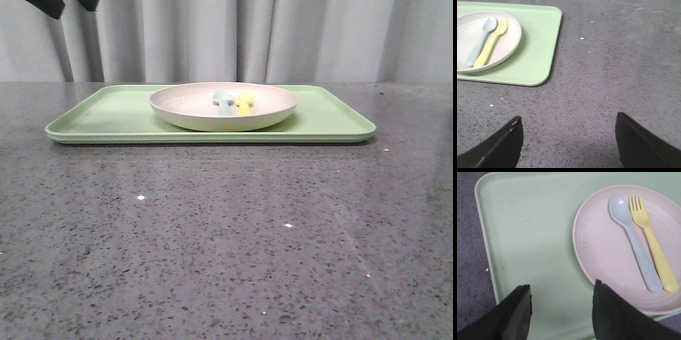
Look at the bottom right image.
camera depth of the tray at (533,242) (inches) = 11
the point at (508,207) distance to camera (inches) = 12
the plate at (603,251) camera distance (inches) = 12
